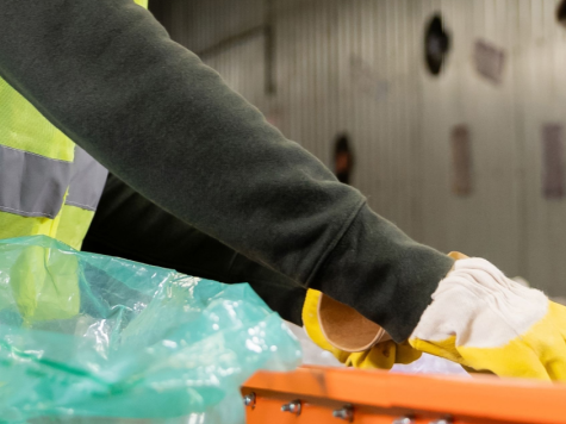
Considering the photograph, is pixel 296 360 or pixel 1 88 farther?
pixel 1 88

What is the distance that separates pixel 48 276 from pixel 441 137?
4383 mm

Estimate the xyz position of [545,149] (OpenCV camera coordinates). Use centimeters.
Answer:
(128, -31, 440)

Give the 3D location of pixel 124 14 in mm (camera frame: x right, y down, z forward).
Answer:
(-127, -159, 692)

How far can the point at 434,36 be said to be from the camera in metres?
5.04

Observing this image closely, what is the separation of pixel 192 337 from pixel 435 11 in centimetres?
468

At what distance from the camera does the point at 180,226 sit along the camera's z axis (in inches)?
50.1

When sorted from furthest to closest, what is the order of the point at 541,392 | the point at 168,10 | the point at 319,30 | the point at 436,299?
1. the point at 168,10
2. the point at 319,30
3. the point at 436,299
4. the point at 541,392

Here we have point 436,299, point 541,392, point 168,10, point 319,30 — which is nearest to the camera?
point 541,392

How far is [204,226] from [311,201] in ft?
0.30

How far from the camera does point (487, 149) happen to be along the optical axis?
15.4 feet

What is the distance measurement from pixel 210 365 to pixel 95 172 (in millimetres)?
629

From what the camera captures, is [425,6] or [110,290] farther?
[425,6]

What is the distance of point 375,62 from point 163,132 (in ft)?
16.1

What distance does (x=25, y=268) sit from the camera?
774mm

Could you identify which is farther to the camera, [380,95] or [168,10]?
[168,10]

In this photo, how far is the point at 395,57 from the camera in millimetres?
5309

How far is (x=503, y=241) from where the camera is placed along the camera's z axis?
4634 mm

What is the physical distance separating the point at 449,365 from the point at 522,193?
142 inches

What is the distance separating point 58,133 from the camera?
0.92 metres

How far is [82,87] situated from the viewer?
2.22ft

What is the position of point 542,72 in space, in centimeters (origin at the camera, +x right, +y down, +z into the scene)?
(128, -69, 441)

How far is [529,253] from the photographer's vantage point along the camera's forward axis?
448cm
